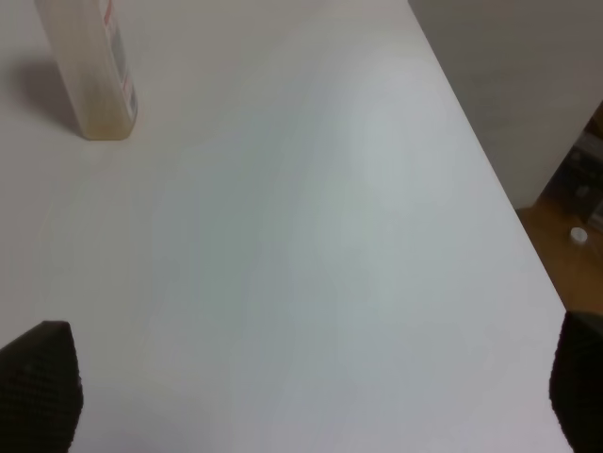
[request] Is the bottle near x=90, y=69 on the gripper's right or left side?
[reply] left
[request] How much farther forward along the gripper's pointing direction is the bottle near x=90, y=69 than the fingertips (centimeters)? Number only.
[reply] 34.1
